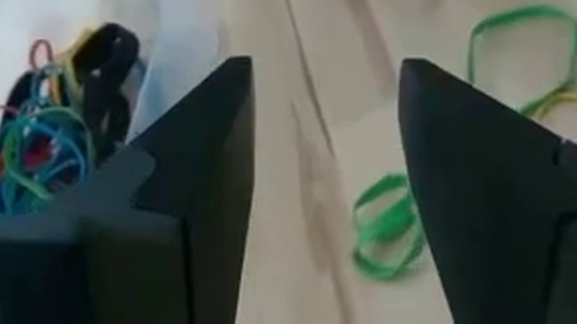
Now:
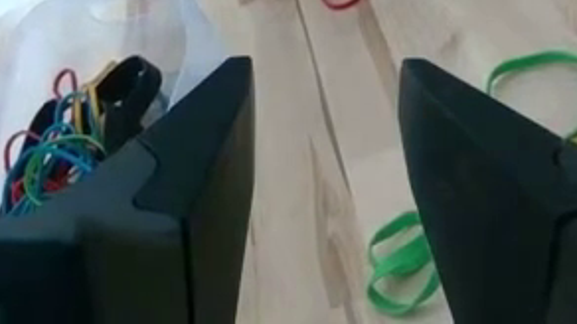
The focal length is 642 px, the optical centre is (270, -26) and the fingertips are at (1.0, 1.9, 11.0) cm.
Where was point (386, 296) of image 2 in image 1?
[371, 260]
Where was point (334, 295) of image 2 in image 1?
[321, 260]
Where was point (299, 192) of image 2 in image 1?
[282, 157]
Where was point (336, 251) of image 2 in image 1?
[322, 216]
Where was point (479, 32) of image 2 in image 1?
out of view
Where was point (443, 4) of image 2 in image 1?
out of view
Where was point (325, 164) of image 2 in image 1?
[307, 127]
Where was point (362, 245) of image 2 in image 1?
[346, 210]
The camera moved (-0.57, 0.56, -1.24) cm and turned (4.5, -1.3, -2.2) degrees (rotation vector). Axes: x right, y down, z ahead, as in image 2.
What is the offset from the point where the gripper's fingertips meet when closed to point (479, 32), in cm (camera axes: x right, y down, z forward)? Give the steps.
Match in image 1: out of view, so can't triangulate
Depth by eye: about 34.0 cm
Right of the camera = (x - centre x) * depth / focal length = (479 - 270) * 34.0 / 642 = 11.1 cm
Down from the camera = (y - centre y) * depth / focal length = (32 - (-26)) * 34.0 / 642 = 3.1 cm
From the fingertips = (right, down, depth) - fingertips = (11.1, 3.1, 34.0) - (1.0, 1.9, 11.0) = (10.1, 1.2, 23.0) cm
Between the fingers? no
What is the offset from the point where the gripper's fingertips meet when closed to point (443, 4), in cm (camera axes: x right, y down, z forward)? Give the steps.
Match in image 1: out of view, so can't triangulate
Depth by eye: about 36.4 cm
Right of the camera = (x - centre x) * depth / focal length = (443 - 270) * 36.4 / 642 = 9.8 cm
Down from the camera = (y - centre y) * depth / focal length = (4 - (-26)) * 36.4 / 642 = 1.7 cm
From the fingertips = (right, down, depth) - fingertips = (9.8, 1.7, 36.4) - (1.0, 1.9, 11.0) = (8.8, -0.2, 25.4) cm
Between the fingers? no
